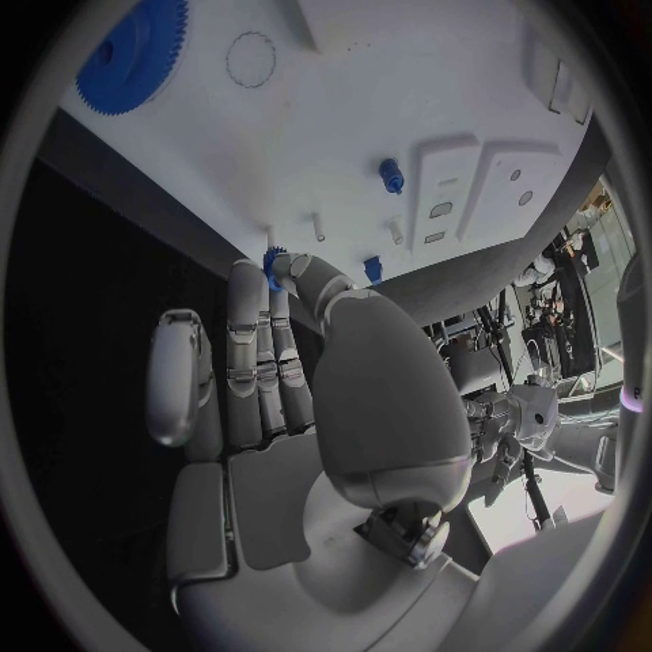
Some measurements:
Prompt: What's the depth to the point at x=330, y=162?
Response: 9.8 cm.

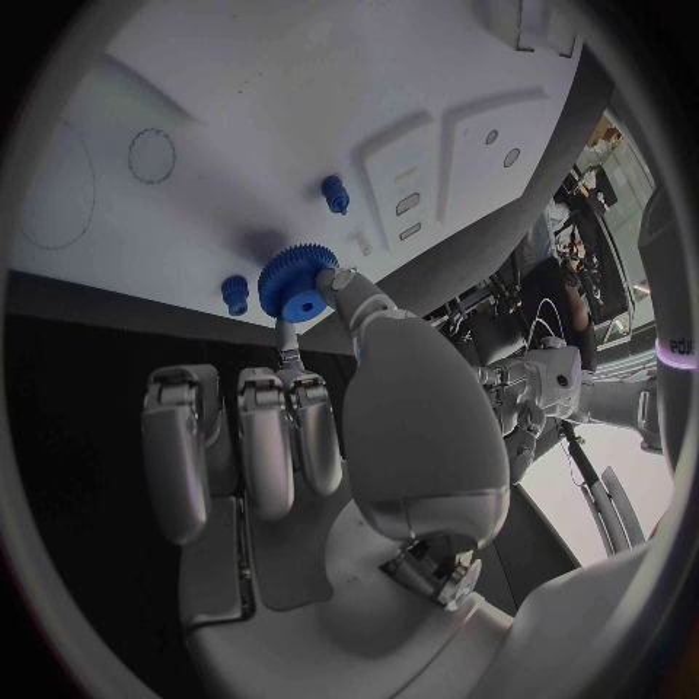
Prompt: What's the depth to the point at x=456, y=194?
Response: 14.7 cm.

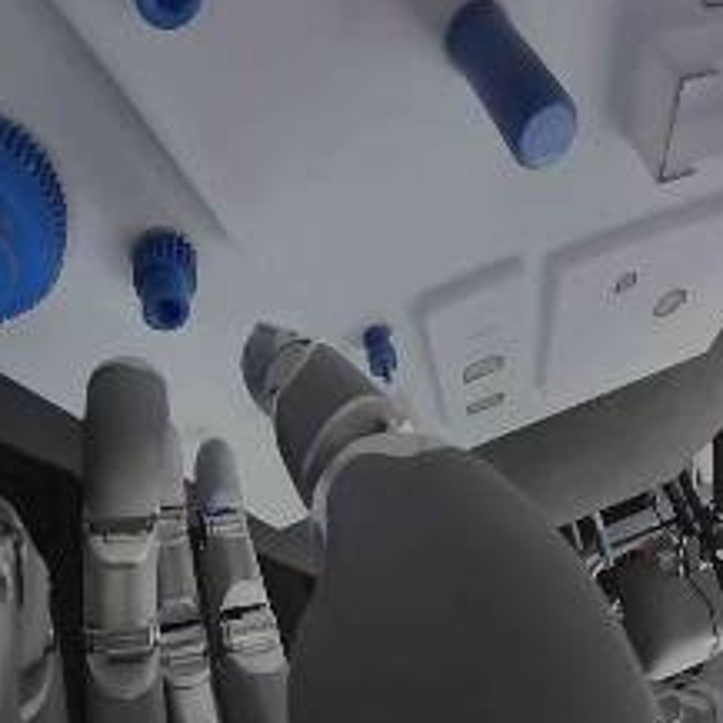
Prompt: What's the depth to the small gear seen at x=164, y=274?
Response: 13.2 cm.

